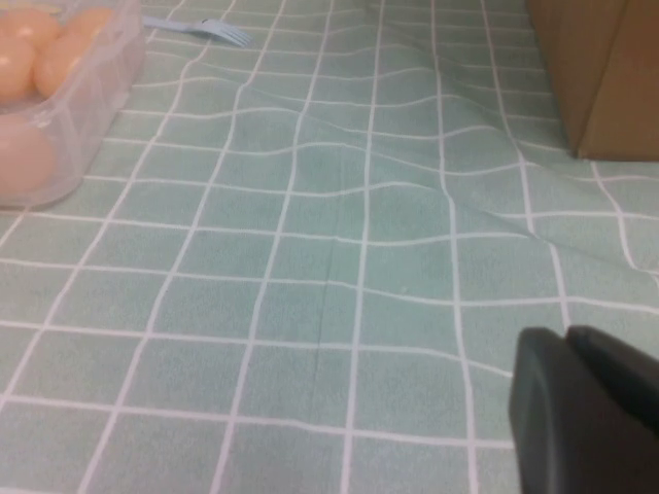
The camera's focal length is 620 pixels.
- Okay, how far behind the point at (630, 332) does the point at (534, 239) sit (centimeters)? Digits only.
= 5.0
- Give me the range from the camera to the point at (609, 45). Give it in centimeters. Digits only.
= 36.2
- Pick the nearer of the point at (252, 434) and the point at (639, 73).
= point at (252, 434)
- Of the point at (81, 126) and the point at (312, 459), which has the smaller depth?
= point at (312, 459)
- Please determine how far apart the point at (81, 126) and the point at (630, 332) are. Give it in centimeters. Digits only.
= 31.9
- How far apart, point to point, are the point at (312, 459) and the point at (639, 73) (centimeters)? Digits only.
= 29.3
